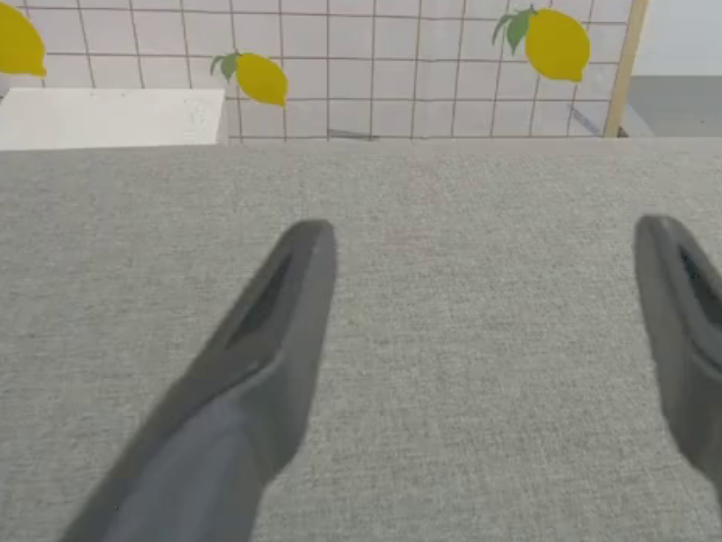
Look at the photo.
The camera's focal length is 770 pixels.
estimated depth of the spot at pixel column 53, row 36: 81cm
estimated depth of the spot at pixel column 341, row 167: 35cm
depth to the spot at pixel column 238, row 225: 31cm
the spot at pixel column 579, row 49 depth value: 86cm
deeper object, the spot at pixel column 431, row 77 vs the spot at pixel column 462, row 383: the spot at pixel column 431, row 77
